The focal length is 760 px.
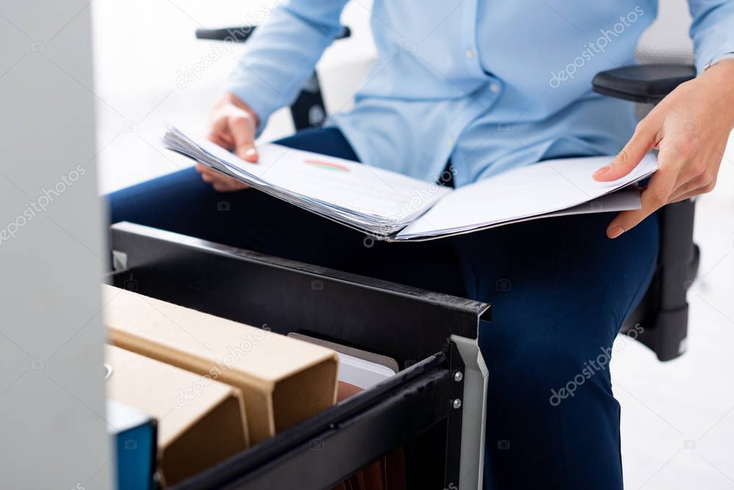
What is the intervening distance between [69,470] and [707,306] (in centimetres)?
173

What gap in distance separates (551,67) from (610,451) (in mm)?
484

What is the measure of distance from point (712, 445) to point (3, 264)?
4.05ft

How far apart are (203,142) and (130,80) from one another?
2.83 m

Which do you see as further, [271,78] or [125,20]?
[125,20]

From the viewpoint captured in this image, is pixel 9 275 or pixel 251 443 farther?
pixel 251 443

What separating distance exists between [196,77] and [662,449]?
2287mm

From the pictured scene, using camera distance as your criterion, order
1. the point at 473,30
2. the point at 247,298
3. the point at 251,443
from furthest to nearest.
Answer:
the point at 473,30
the point at 247,298
the point at 251,443

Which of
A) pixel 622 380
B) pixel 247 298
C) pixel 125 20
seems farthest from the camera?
pixel 125 20

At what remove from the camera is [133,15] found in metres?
3.11

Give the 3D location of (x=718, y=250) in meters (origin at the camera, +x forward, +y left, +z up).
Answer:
(2.11, -0.98, -0.01)

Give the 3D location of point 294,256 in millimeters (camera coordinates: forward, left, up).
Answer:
(935, 90, -15)

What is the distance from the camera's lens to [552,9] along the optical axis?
0.92m

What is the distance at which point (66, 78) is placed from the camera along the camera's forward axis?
13.9 inches

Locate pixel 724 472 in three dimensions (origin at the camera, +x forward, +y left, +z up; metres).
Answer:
(1.21, -0.57, -0.37)

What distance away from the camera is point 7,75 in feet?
1.17

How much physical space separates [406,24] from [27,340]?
30.6 inches

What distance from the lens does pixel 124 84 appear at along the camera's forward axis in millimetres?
3413

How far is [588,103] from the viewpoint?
38.0 inches

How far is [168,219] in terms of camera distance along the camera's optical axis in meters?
0.94

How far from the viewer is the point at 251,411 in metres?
0.51

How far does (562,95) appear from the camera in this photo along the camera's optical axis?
37.2 inches

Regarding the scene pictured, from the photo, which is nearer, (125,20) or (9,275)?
(9,275)
